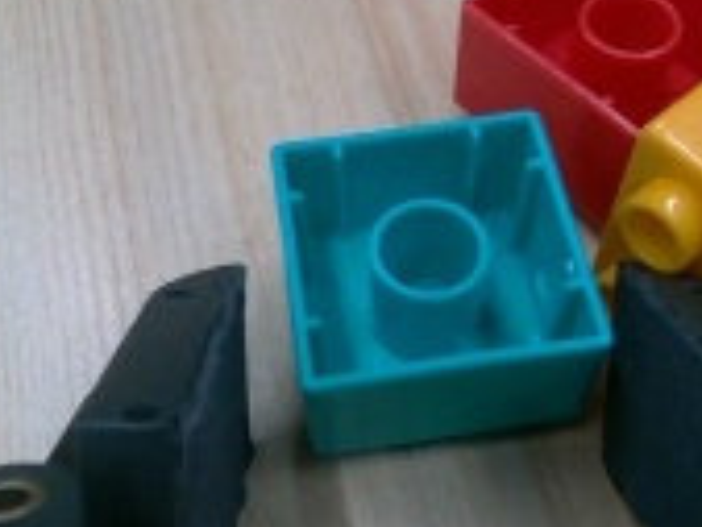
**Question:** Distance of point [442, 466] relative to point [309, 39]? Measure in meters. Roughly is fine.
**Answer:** Roughly 0.07 meters in a straight line.

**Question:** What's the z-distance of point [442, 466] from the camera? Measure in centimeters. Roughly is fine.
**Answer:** It's 11 centimeters away.

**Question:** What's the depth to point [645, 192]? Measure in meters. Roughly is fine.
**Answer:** Its depth is about 0.08 meters.

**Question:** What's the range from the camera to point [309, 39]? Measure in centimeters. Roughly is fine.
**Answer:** About 15 centimeters.

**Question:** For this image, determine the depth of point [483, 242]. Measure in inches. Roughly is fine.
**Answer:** 3 inches, roughly.

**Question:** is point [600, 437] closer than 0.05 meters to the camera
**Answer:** Nope.

